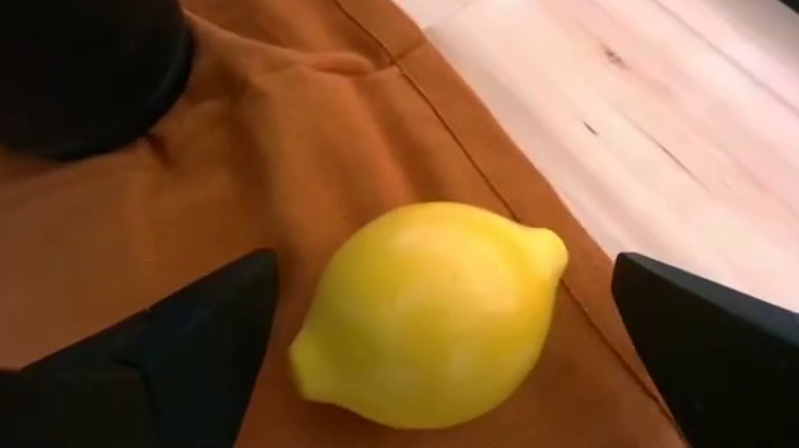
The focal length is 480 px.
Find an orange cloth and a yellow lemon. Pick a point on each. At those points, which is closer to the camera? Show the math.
Orange cloth: pixel (327, 127), depth ≈ 13.4 cm
Yellow lemon: pixel (416, 348), depth ≈ 8.8 cm
Compare the depths: 8.8 < 13.4
Closer: yellow lemon
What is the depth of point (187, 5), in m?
0.153
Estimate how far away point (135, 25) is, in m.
0.116
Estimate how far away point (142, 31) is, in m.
0.119
